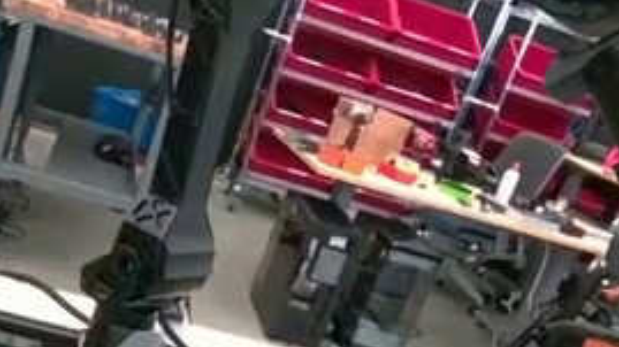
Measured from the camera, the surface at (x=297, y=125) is 376 cm away.
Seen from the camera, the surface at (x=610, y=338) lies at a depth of 283 cm.
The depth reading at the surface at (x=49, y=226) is 287 cm.
